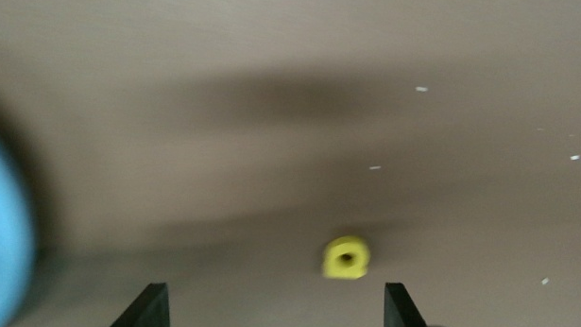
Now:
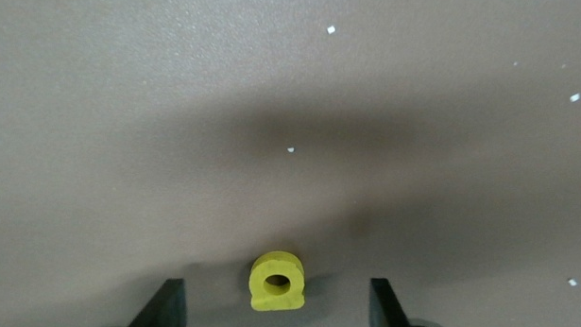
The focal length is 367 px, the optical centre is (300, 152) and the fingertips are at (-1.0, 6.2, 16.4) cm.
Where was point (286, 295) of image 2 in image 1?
[351, 268]
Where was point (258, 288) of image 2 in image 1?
[330, 262]
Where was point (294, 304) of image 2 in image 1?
[356, 274]
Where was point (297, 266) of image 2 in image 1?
[361, 249]
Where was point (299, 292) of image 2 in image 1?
[361, 267]
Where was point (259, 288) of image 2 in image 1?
[330, 262]
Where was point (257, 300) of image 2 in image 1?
[328, 270]
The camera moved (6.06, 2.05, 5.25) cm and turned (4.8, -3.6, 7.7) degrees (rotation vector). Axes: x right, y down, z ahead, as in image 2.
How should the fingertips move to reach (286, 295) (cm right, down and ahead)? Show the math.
In image 1: (351, 268)
Lens distortion: small
With the camera's turn undone = (351, 268) rotated by (-4.8, 3.6, -7.7) degrees = (395, 294)
Shift in x = 395 − 286 = 109 px
Pixels from centre = 395 − 300 = 95 px
Depth = (focal length × move right − pixels from centre × move ahead) ÷ shift = (367 × 6.06 − 95 × 5.25) ÷ 109 = (2224.02 − 498.75) ÷ 109 = 1725.27 ÷ 109 = 15.8 cm
Right of the camera = (x − centre x) × depth ÷ focal length = (286 − 300) × 15.8 ÷ 367 = -0.6 cm
Down from the camera = (y − centre y) × depth ÷ focal length = (295 − 152) × 15.8 ÷ 367 = 6.2 cm
From the fingertips = (right, down, depth) − fingertips = (-0.6, 6.2, 15.8) − (-1.0, 6.2, 16.4) = (0.4, 0.0, -0.6) cm
If I closed now, would that point be between the fingertips? yes
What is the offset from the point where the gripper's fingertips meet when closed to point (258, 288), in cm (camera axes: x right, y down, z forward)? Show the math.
In image 1: (330, 262)
Lens distortion: small
With the camera's turn undone = (330, 262) rotated by (-4.8, 3.6, -7.7) degrees = (372, 291)
Shift in x = 372 − 258 = 114 px
Pixels from centre = 372 − 300 = 72 px
Depth = (focal length × move right − pixels from centre × move ahead) ÷ shift = (367 × 6.06 − 72 × 5.25) ÷ 114 = (2224.02 − 378) ÷ 114 = 1846.02 ÷ 114 = 16.2 cm
Right of the camera = (x − centre x) × depth ÷ focal length = (258 − 300) × 16.2 ÷ 367 = -1.9 cm
Down from the camera = (y − centre y) × depth ÷ focal length = (288 − 152) × 16.2 ÷ 367 = 6.0 cm
From the fingertips = (right, down, depth) − fingertips = (-1.9, 6.0, 16.2) − (-1.0, 6.2, 16.4) = (-0.9, -0.2, -0.2) cm
If I closed now, would that point be between the fingertips? yes
